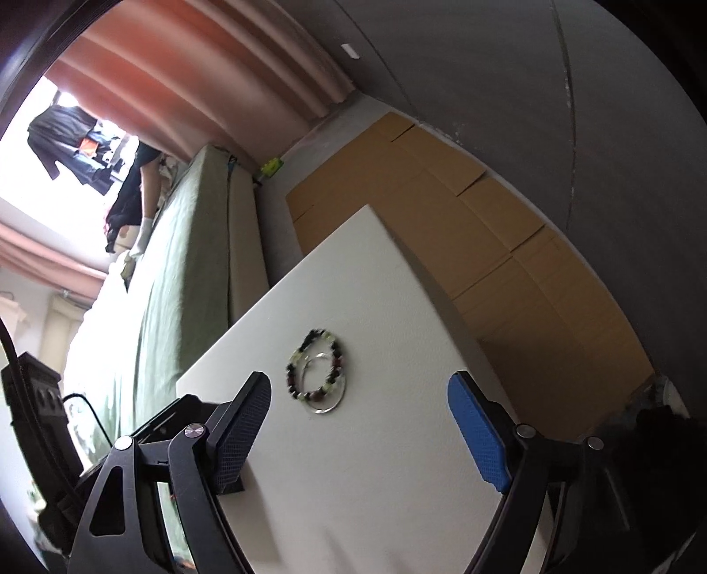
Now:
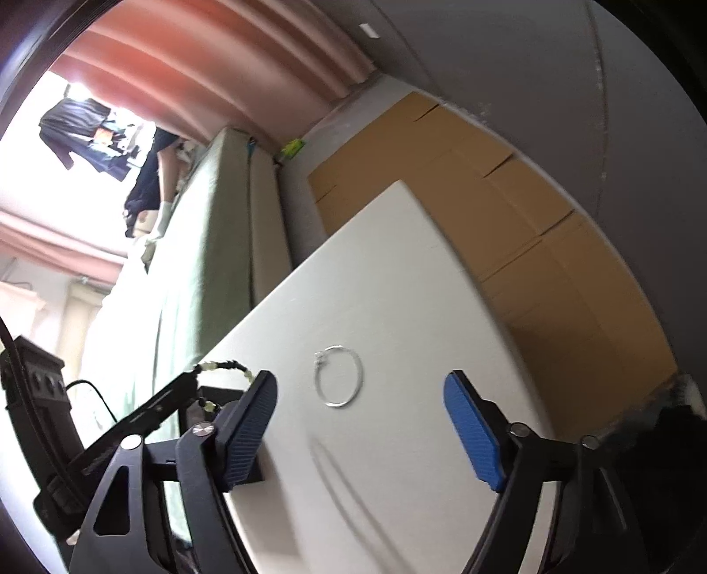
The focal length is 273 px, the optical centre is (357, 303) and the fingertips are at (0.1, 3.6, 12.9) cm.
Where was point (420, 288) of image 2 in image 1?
[390, 302]
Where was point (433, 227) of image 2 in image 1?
[399, 248]
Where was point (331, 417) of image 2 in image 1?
[316, 424]
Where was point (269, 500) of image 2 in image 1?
[250, 509]
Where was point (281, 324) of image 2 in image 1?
[259, 340]
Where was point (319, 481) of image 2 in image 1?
[302, 487]
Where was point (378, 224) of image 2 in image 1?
[350, 245]
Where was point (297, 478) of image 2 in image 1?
[279, 486]
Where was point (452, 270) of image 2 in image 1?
[416, 288]
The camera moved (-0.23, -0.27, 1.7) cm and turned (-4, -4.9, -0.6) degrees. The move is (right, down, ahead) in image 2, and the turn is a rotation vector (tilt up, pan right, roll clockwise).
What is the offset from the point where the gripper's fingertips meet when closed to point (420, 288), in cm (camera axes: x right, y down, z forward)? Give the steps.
Same point in image 1: (390, 302)
Lens distortion: small
With the camera's turn undone = (390, 302) rotated by (4, 4.9, 0.6) degrees = (414, 283)
Parallax in x = 414 − 420 = -6 px, too small to triangulate
Estimated depth ≈ 18.5 cm
Right of the camera ≈ 4.4 cm
Down from the camera ≈ -1.1 cm
From the fingertips = (right, down, depth) − fingertips = (4.4, -1.1, 18.5) − (0.1, 3.6, 12.9) = (4.3, -4.7, 5.6) cm
If I closed now, would that point be between the fingertips? no
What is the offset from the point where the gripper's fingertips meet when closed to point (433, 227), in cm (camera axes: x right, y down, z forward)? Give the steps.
Same point in image 1: (399, 248)
Lens distortion: small
With the camera's turn undone = (399, 248) rotated by (4, 4.9, 0.6) degrees = (425, 227)
Parallax in x = 425 − 433 = -8 px, too small to triangulate
Estimated depth ≈ 19.1 cm
Right of the camera ≈ 5.6 cm
Down from the camera ≈ -5.7 cm
From the fingertips = (right, down, depth) − fingertips = (5.6, -5.7, 19.1) − (0.1, 3.6, 12.9) = (5.5, -9.3, 6.2) cm
If I closed now, would that point be between the fingertips? no
